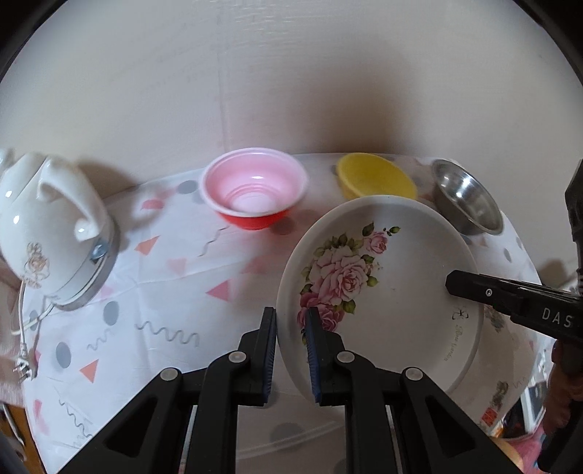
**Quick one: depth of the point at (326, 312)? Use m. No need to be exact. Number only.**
0.12

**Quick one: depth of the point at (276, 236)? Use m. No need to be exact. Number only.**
0.25

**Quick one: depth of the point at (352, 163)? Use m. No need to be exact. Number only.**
0.29

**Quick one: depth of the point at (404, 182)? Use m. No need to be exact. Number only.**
0.28

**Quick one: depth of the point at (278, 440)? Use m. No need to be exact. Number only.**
0.14

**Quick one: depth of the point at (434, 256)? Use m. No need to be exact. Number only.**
0.12

